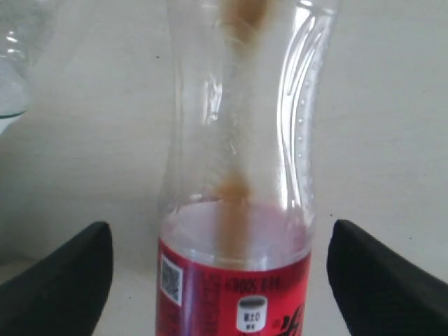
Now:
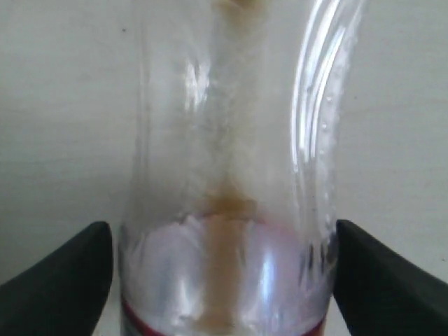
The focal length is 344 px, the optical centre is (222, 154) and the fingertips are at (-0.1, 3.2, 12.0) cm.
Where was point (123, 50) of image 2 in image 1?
[157, 71]
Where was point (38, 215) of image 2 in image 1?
[91, 199]
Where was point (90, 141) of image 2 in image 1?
[131, 140]
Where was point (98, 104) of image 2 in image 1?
[137, 112]
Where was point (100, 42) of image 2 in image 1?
[140, 66]
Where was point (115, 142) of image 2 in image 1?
[150, 141]
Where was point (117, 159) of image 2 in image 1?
[150, 155]
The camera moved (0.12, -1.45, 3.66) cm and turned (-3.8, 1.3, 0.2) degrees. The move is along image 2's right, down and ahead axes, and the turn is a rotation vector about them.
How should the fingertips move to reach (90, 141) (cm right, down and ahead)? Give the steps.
Same point in image 1: (131, 140)
Lens distortion: small
Corrected for the turn = (131, 140) rotated by (3.8, -1.3, -0.2) degrees = (122, 117)
Shift in x = 122 - 90 = 32 px
Pixels from centre = 122 - 222 = -100 px
Depth = (focal length * move right - pixels from centre * move ahead) / shift = (344 * 0.12 - (-100) * 3.66) / 32 = (41.28 - (-366)) / 32 = 407.28 / 32 = 12.7 cm
Right of the camera = (x - centre x) * depth / focal length = (90 - 222) * 12.7 / 344 = -4.9 cm
Down from the camera = (y - centre y) * depth / focal length = (141 - 154) * 12.7 / 344 = -0.5 cm
From the fingertips = (right, down, depth) - fingertips = (-4.9, -0.5, 12.7) - (-0.1, 3.2, 12.0) = (-4.8, -3.7, 0.7) cm
Between the fingers? no
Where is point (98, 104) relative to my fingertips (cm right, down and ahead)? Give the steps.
Same point in image 1: (137, 112)
Lens distortion: small
Corrected for the turn = (137, 112) rotated by (3.8, -1.3, -0.2) degrees = (128, 89)
Shift in x = 128 - 98 = 30 px
Pixels from centre = 128 - 222 = -94 px
Depth = (focal length * move right - pixels from centre * move ahead) / shift = (344 * 0.12 - (-94) * 3.66) / 30 = (41.28 - (-344.04)) / 30 = 385.32 / 30 = 12.8 cm
Right of the camera = (x - centre x) * depth / focal length = (98 - 222) * 12.8 / 344 = -4.6 cm
Down from the camera = (y - centre y) * depth / focal length = (104 - 154) * 12.8 / 344 = -1.9 cm
From the fingertips = (right, down, depth) - fingertips = (-4.6, -1.9, 12.8) - (-0.1, 3.2, 12.0) = (-4.5, -5.1, 0.8) cm
Between the fingers? no
